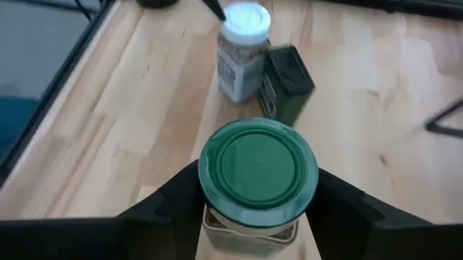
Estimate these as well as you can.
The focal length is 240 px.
In a depth map where nearer surfaces are rendered brighter, which of the white-lidded jar @ (243, 43) or the green-lidded jar @ (257, 166) would appear brighter? -> The green-lidded jar.
Treating the picture as a map oriented with north at the top, which is further south: the white-lidded jar @ (243, 43) or the green-lidded jar @ (257, 166)? -> The green-lidded jar.
If paint floods the photo upward from the bottom, does the white-lidded jar @ (243, 43) stay clear of it longer than the green-lidded jar @ (257, 166)? -> Yes.
